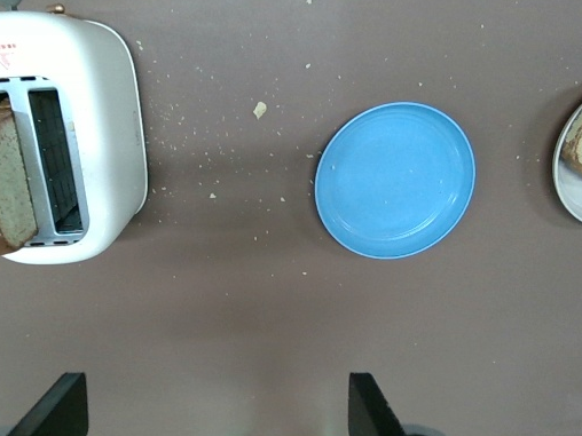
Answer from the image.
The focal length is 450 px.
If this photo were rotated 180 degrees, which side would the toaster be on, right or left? right
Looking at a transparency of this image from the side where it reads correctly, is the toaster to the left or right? left
